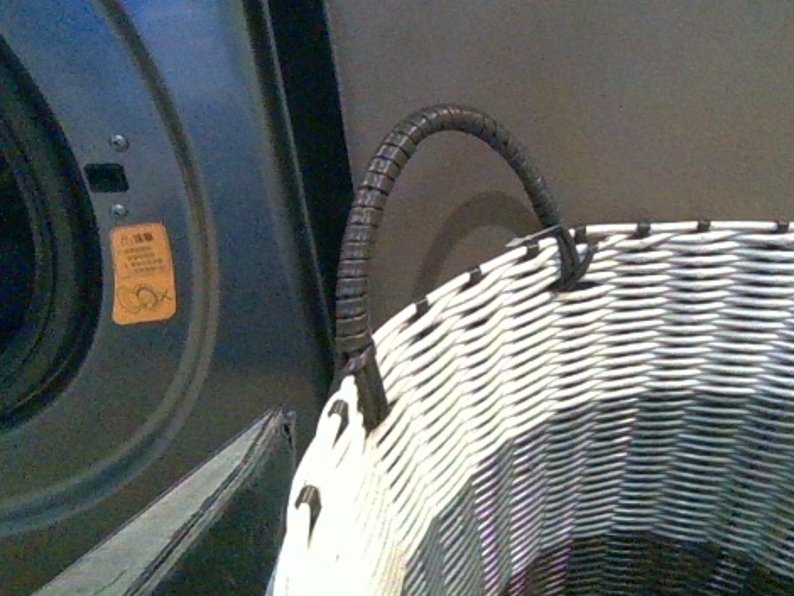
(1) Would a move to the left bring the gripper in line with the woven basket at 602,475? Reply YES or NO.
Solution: NO
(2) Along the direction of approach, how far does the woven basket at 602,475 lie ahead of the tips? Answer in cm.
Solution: 23.2cm
